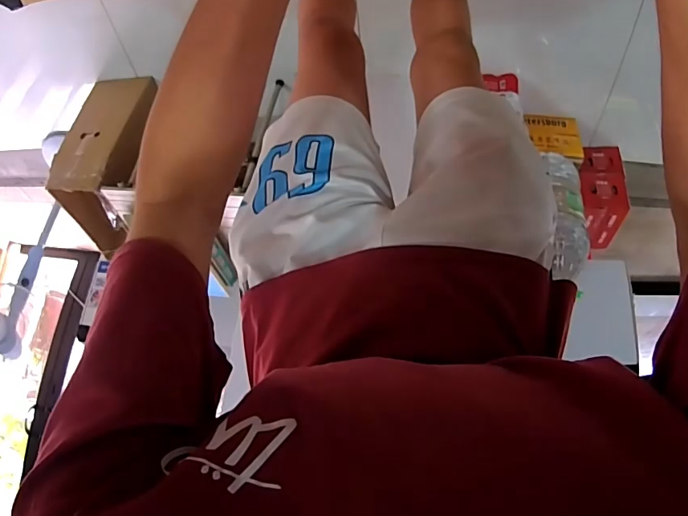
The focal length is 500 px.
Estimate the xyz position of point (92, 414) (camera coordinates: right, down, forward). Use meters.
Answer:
(-0.132, 0.084, 0.227)

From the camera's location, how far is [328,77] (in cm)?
66.1

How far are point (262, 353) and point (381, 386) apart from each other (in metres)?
0.249

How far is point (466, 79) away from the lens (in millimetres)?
686

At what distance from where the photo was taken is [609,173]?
1.566 m

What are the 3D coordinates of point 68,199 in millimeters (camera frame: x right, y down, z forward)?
(-962, -189, 1520)

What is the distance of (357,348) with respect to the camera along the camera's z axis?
1.555ft

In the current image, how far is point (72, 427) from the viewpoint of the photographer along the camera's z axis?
22.2 centimetres

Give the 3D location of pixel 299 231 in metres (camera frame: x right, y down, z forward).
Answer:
(-0.052, -0.031, 0.574)

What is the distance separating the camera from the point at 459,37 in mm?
755

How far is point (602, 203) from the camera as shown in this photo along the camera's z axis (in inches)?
59.18

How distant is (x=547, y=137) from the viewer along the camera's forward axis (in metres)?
1.498

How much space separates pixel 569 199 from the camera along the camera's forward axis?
1.355 meters
